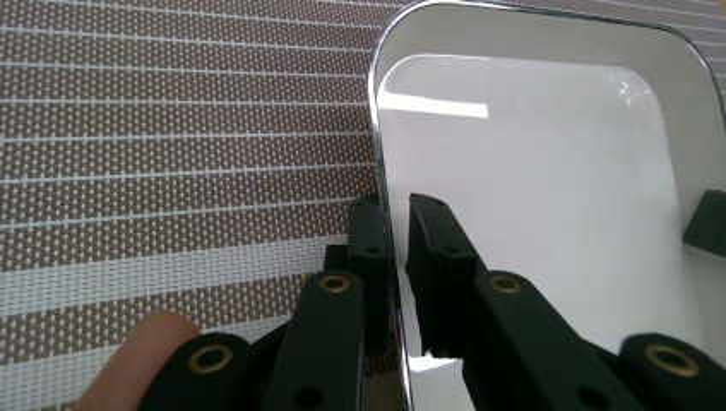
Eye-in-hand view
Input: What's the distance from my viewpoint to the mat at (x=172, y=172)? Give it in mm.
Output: ~116 mm
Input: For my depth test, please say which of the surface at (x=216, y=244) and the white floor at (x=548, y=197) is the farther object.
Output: The white floor at (x=548, y=197)
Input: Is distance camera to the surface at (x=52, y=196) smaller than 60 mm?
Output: No
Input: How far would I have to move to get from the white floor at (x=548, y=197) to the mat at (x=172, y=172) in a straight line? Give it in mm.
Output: ~131 mm
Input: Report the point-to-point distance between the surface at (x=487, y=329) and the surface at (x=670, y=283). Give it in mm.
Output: ~131 mm
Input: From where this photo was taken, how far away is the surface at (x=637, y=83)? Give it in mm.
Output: ~165 mm
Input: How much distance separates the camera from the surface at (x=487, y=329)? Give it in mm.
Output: ~64 mm
